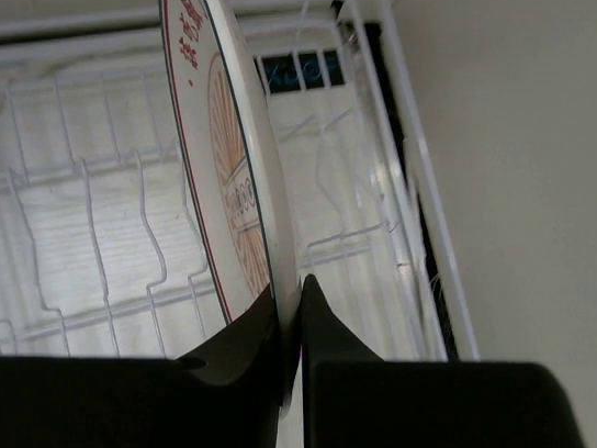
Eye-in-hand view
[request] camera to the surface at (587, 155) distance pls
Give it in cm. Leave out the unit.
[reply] 22.9
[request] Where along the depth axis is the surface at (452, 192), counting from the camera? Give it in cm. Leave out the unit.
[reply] 35.5
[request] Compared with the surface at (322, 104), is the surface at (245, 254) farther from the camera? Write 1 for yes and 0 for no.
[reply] 0
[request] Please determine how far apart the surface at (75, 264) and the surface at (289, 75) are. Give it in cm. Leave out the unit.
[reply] 22.8
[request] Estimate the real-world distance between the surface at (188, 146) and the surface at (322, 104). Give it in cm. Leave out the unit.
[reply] 17.8
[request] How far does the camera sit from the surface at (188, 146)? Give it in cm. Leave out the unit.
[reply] 22.6
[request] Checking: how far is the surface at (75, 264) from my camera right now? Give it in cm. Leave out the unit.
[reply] 32.7
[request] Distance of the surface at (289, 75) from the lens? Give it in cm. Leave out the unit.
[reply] 37.0
